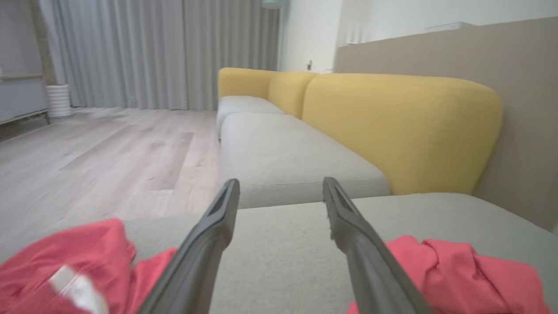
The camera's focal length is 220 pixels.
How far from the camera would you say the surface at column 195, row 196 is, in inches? 45.4
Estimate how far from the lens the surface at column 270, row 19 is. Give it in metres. 3.392
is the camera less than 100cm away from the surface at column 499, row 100 yep
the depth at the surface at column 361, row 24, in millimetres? 1795
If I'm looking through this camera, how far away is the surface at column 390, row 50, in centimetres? 125.0
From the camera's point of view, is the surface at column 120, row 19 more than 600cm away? nope
